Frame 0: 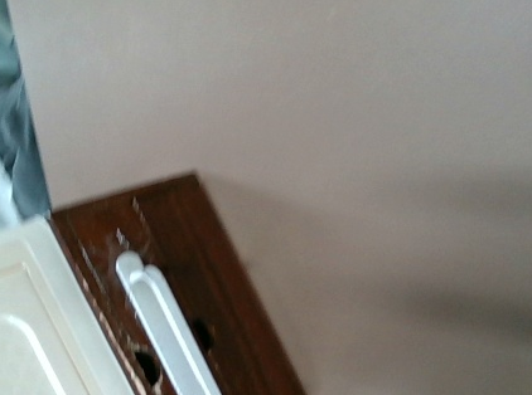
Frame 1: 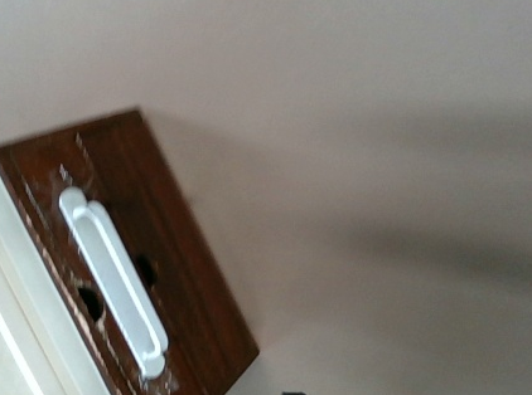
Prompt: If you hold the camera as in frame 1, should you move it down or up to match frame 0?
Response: up

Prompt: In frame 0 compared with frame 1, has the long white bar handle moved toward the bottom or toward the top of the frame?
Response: toward the bottom

